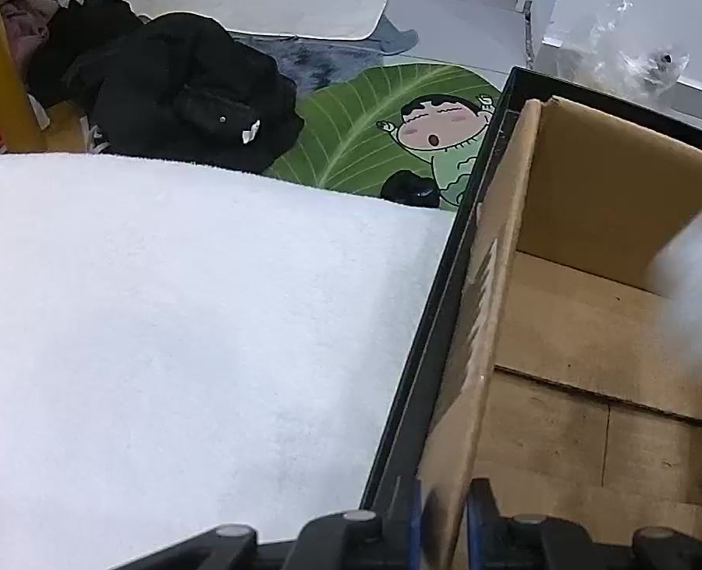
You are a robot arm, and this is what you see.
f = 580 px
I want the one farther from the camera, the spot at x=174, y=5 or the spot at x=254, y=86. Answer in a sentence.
Given the spot at x=174, y=5 and the spot at x=254, y=86, the farther one from the lens is the spot at x=174, y=5.

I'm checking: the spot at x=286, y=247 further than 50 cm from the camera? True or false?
false

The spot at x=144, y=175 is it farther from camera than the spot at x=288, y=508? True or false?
true

